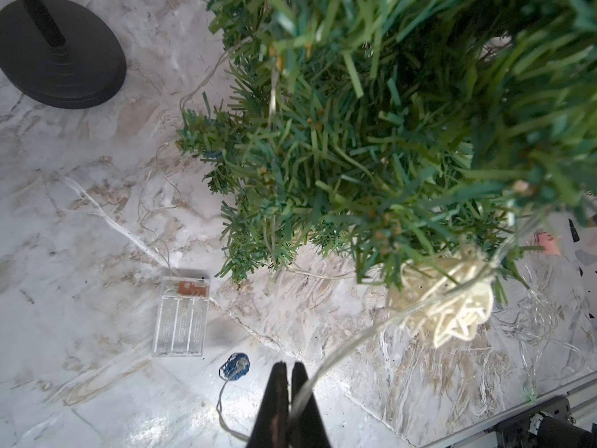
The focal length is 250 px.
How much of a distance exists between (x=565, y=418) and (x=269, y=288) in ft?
2.081

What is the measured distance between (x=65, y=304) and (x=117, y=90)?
0.227m

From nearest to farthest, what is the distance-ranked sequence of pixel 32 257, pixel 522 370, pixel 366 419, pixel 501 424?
pixel 32 257 < pixel 366 419 < pixel 501 424 < pixel 522 370

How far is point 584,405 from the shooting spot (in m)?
0.517

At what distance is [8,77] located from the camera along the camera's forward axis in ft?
0.826

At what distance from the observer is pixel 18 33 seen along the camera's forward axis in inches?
10.05

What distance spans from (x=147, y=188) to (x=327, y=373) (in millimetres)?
314

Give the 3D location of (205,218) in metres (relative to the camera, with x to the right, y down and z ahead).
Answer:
(-0.116, -0.006, 0.307)

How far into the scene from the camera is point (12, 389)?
21.7 cm

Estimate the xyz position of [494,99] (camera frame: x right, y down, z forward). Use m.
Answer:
(0.052, -0.031, 0.069)

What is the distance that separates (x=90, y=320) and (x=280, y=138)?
285 mm

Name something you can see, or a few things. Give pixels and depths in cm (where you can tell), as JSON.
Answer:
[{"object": "string light", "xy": [447, 302]}, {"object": "blue ball", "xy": [233, 366], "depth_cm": 28.9}, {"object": "clear battery box", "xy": [179, 310]}]

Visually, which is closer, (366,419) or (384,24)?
(384,24)

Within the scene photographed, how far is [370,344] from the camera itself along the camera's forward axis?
14.22 inches

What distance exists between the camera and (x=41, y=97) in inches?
10.30

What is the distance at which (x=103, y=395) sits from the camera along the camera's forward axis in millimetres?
240

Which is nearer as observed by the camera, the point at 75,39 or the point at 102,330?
the point at 102,330

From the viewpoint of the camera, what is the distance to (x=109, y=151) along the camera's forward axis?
11.07 inches
